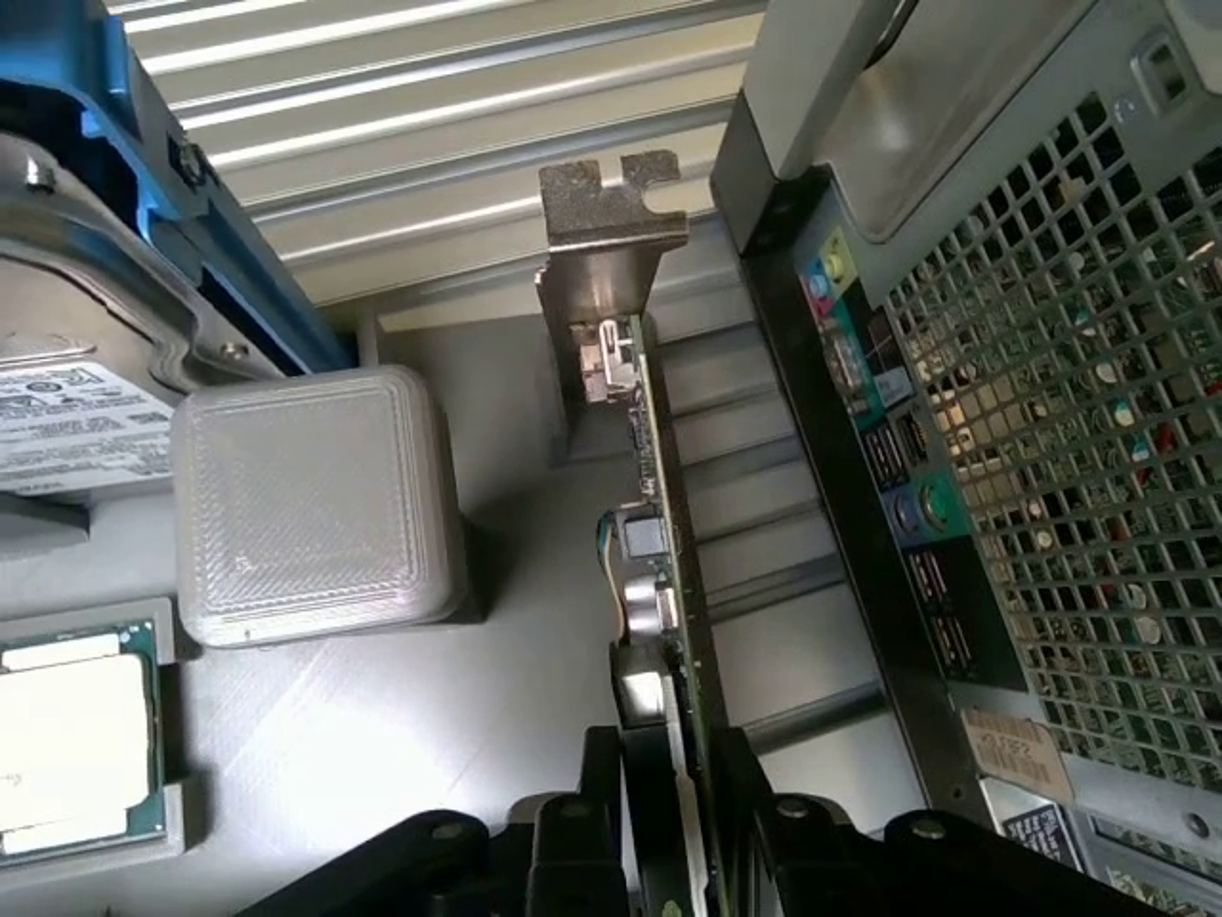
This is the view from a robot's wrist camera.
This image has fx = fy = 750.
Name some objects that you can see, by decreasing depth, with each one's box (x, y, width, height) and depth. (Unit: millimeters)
1. computer processor: [0, 621, 164, 246]; 190 mm
2. hard drive: [0, 0, 353, 501]; 109 mm

